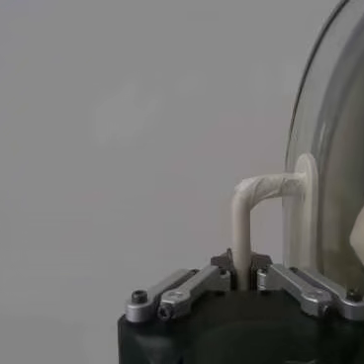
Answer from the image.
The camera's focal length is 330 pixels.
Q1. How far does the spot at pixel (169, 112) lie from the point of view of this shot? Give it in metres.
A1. 0.447 metres

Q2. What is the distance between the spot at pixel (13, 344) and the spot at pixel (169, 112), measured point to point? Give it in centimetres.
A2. 37.1 centimetres

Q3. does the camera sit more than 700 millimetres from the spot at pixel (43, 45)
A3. no

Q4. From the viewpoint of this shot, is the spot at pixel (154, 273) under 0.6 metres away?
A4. yes

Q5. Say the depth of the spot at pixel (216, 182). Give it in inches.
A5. 17.4 inches

